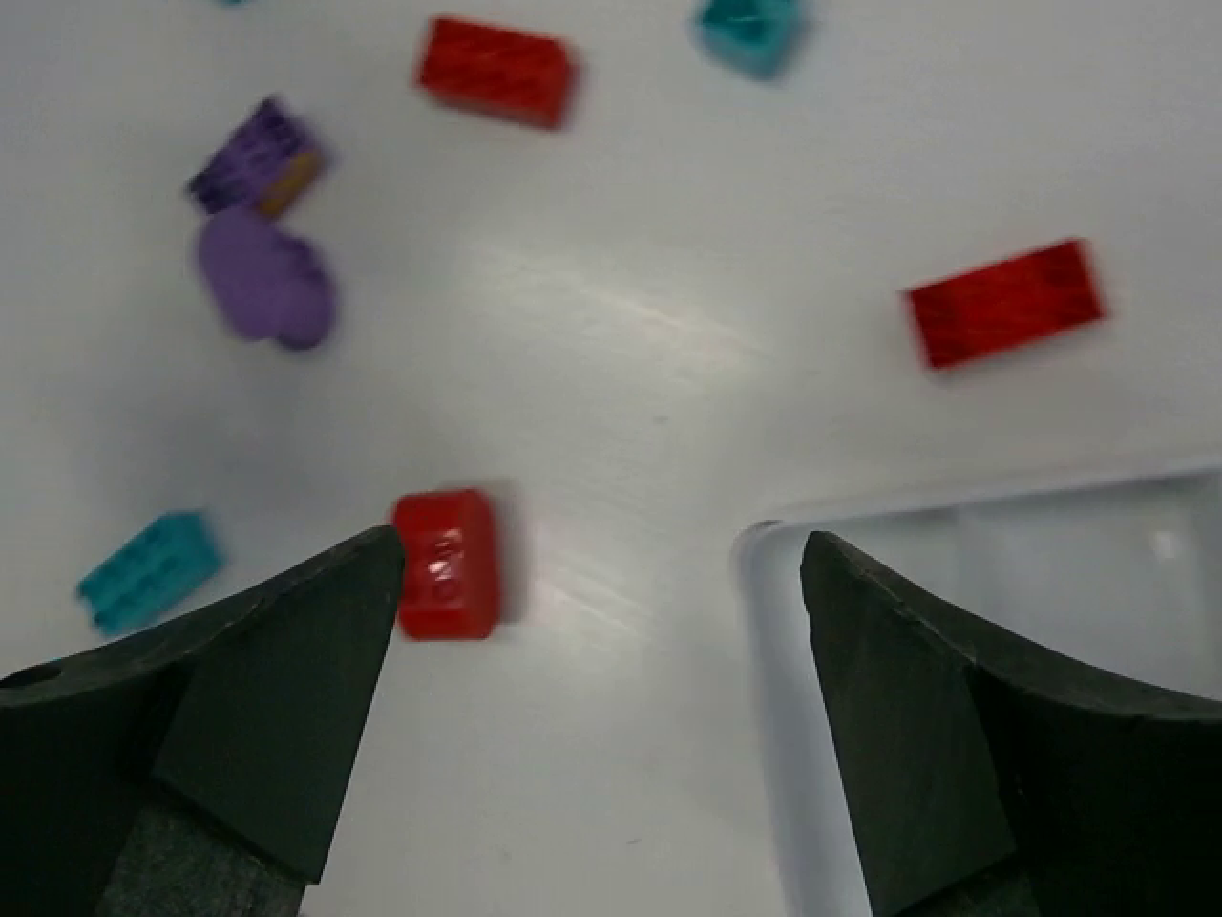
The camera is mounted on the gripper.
(1) To push the small teal brick at 167,562 off the nearer of the photo's left and right edges, which side of it do I poke, right or left?
Solution: right
(2) If this photo were flipped upside down, would the purple lego at 273,291 appear above the small teal brick at 167,562?
Solution: no
